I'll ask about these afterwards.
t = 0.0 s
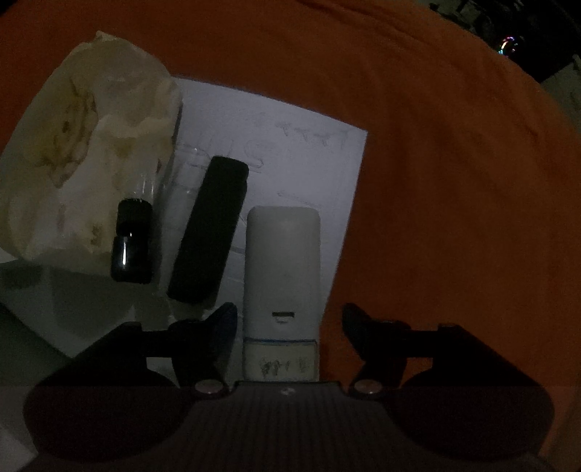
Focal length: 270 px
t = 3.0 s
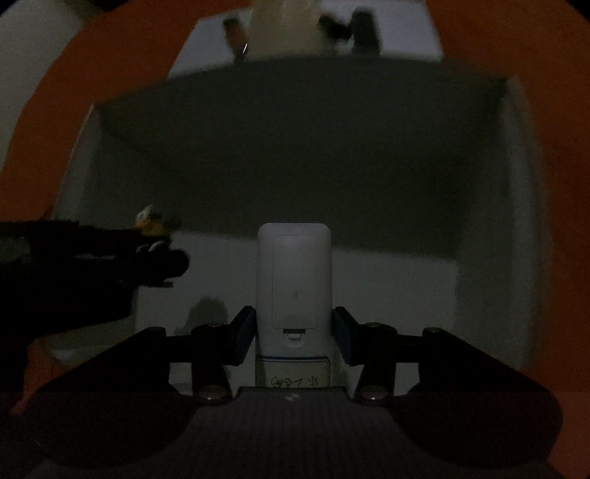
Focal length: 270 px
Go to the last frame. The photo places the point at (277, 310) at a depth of 12.2 centimetres.
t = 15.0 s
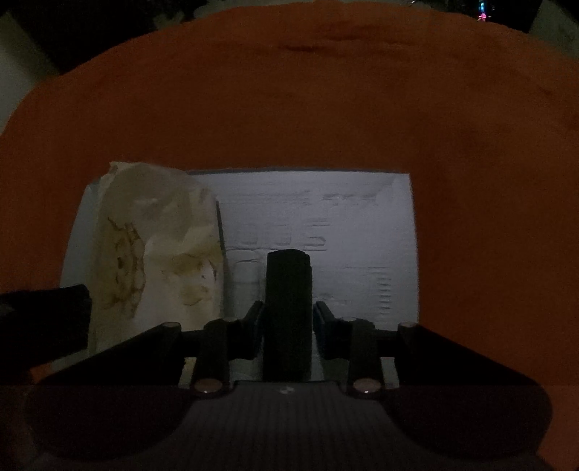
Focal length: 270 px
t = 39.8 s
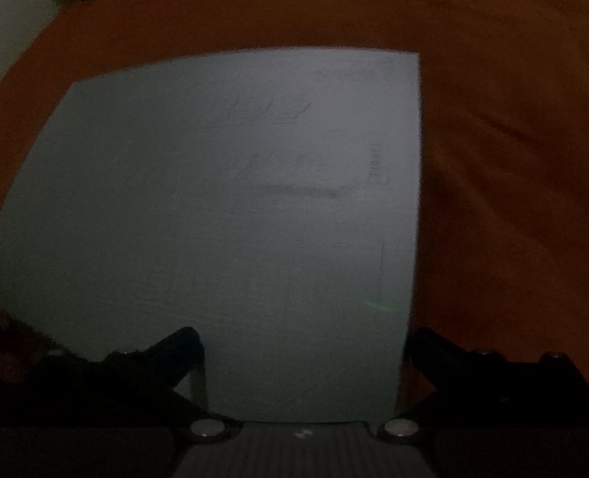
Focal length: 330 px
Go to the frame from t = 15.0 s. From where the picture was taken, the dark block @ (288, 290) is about 12.3 centimetres away.
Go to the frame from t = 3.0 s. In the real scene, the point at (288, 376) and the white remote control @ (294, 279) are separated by 4.4 centimetres, point to point.
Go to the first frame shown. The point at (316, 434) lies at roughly 4.2 centimetres from the camera.
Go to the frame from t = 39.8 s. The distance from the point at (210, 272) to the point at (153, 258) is 2.9 centimetres.
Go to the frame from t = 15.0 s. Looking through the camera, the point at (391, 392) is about 5.2 centimetres away.
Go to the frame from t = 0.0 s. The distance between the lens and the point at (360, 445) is 3.8 centimetres.
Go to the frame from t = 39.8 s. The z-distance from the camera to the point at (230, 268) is 12.9 centimetres.
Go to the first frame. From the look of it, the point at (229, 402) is 5.2 centimetres from the camera.
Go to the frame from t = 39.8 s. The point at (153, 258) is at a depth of 13.6 centimetres.
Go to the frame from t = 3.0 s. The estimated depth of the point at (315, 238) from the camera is 12.9 centimetres.
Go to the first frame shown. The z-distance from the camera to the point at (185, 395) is 5.2 centimetres.
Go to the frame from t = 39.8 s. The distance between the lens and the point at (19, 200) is 16.8 centimetres.
